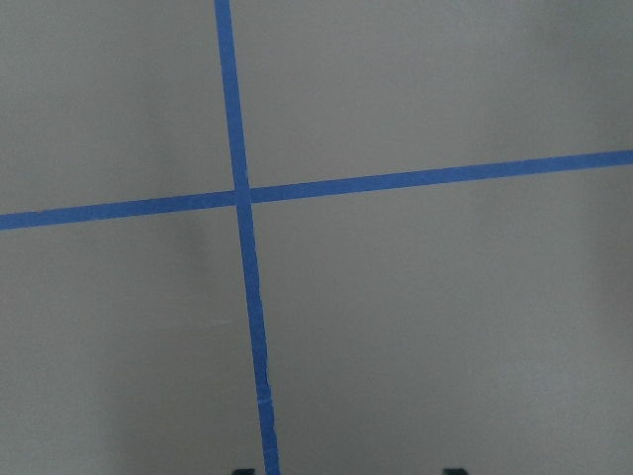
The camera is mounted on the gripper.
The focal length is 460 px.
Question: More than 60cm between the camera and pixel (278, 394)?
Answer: No.

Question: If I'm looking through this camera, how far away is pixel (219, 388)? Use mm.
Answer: Approximately 308mm.

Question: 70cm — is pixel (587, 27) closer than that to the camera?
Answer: Yes.

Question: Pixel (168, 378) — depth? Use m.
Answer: 0.307m or so.

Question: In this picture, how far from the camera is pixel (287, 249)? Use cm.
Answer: 30.8cm, roughly.

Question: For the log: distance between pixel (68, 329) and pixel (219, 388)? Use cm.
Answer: ~10.7cm

